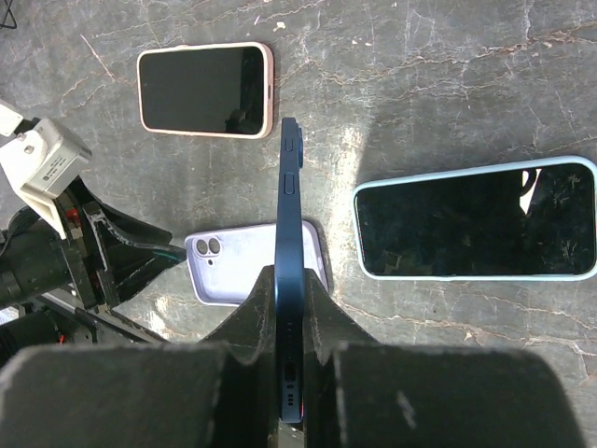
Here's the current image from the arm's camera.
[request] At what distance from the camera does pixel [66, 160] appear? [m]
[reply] around 0.242 m
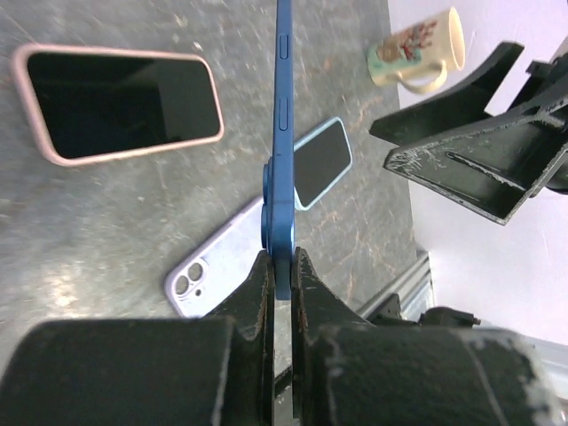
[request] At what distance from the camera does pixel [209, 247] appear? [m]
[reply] around 0.316 m
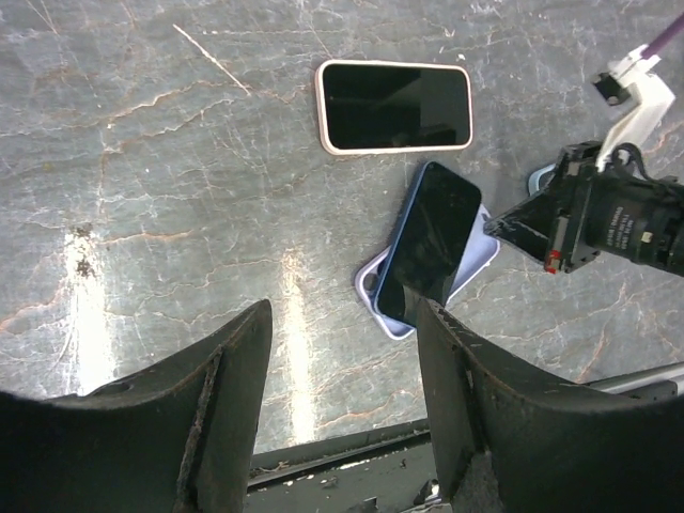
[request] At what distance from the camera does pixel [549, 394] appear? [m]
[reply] around 0.071 m
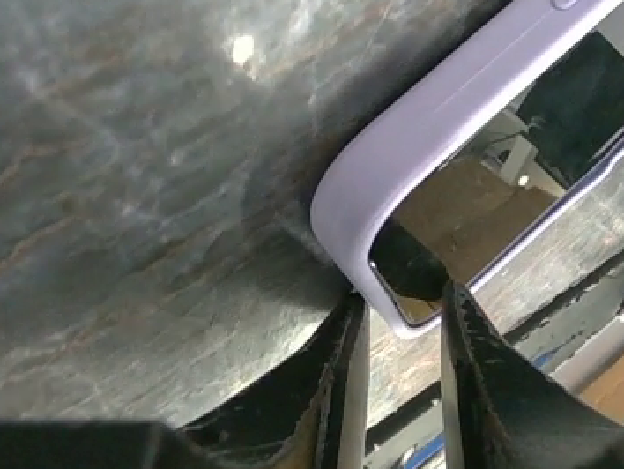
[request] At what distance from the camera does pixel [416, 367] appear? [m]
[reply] around 0.228 m
